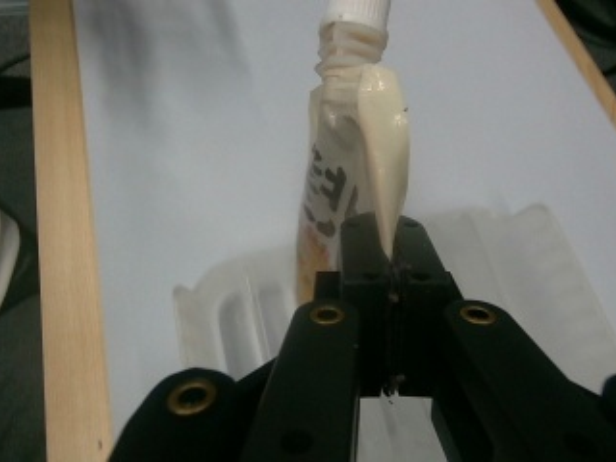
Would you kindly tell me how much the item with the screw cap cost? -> Sorry, the photo can't show its price.
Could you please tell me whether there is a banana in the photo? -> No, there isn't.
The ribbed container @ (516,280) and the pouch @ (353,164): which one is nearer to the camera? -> the pouch
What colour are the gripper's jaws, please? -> Black.
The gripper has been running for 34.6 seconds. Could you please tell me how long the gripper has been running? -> 34.6 seconds.
